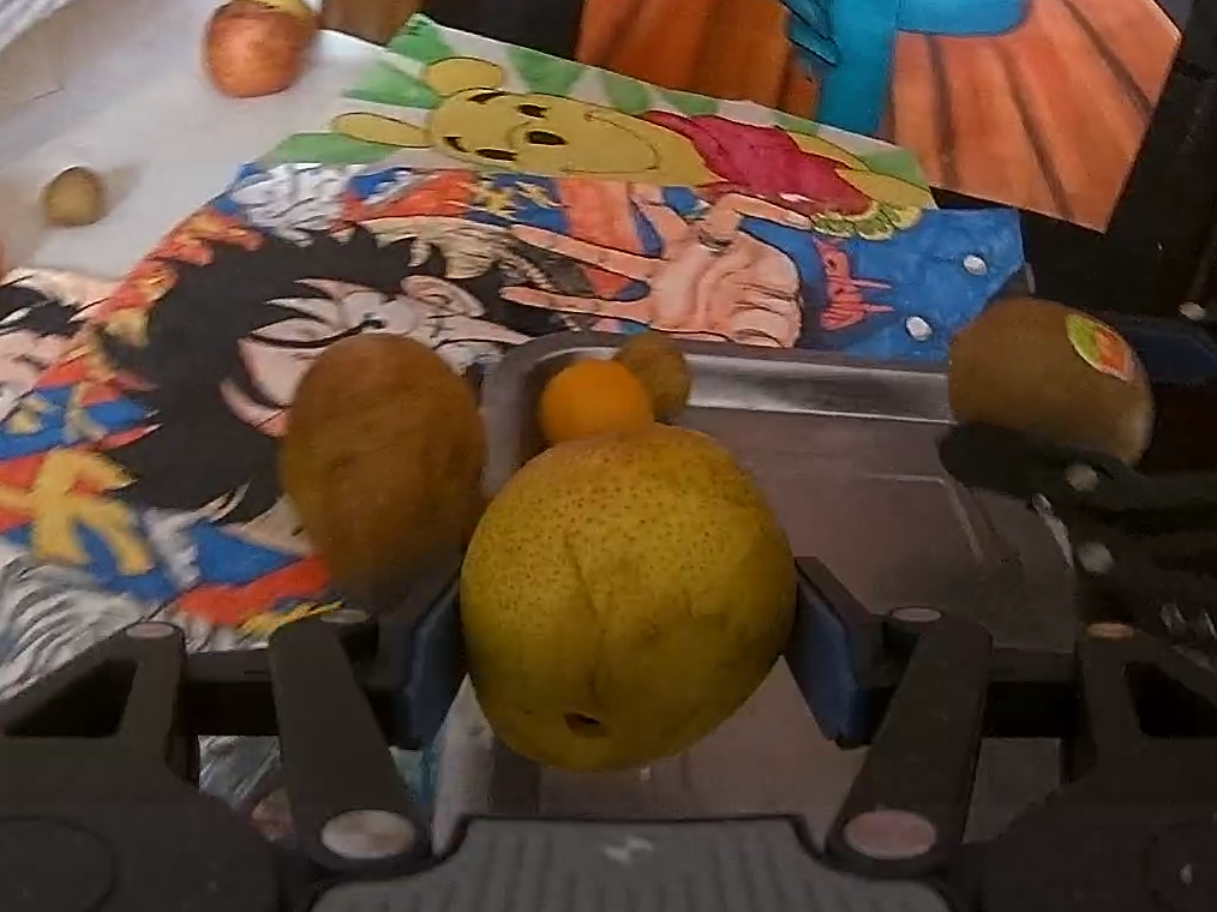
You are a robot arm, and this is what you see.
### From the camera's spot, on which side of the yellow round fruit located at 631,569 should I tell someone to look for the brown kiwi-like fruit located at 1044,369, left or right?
right

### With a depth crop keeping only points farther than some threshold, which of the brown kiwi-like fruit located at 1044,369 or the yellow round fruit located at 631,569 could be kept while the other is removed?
the brown kiwi-like fruit

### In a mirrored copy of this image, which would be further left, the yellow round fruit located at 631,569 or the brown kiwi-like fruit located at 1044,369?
the brown kiwi-like fruit

